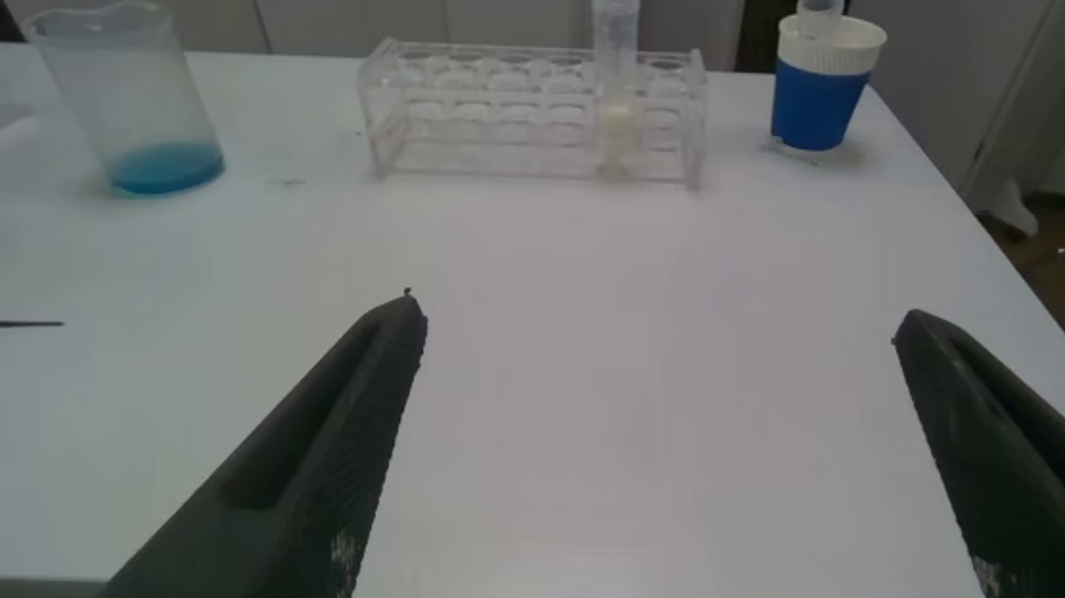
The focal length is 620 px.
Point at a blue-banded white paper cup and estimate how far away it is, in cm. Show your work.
Location: (828, 64)
Edges: (777, 82), (863, 89)
Span in the image = √((863 - 777)² + (89 - 82)²) = 86 px
Physical span ≈ 6.3 cm
Distance from the camera = focal length × physical span / span in the image = 620 × 6.3 / 86 = 45.4 cm
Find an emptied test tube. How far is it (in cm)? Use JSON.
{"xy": [615, 77], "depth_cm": 42.9}
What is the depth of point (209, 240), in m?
0.394
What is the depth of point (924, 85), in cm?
142.7
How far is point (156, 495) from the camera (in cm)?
25.7
